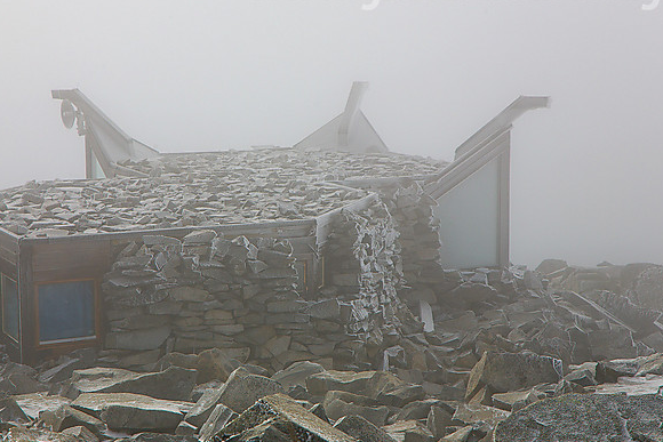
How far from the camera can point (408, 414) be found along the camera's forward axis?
661cm

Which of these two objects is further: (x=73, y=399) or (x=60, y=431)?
(x=73, y=399)

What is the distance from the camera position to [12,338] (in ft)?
33.2

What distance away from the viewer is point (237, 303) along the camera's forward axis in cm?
1086

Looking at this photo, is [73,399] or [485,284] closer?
[73,399]

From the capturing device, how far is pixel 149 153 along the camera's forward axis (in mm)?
19223

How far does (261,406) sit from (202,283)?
26.8 feet

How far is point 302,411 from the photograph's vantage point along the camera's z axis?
287 centimetres

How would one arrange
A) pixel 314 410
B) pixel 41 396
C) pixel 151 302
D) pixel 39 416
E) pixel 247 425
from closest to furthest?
pixel 247 425
pixel 314 410
pixel 39 416
pixel 41 396
pixel 151 302

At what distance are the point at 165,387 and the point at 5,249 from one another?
4.64 meters

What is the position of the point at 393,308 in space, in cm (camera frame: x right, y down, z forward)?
(110, 156, 1439)

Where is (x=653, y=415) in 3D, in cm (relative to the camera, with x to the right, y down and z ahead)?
(173, 104, 442)

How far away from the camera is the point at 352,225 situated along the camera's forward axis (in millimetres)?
12656

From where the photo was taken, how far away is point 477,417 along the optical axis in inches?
253

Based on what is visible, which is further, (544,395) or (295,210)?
(295,210)

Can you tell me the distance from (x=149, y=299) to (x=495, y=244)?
10144 millimetres

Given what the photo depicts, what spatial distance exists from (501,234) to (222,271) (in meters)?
9.25

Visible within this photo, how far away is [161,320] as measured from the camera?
10.4 metres

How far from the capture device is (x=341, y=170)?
1734cm

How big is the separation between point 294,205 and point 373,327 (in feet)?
7.46

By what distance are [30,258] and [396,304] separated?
695cm

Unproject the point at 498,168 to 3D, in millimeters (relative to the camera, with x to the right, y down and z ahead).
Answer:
(3716, -1164, 18339)

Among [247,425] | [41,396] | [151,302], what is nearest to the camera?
[247,425]
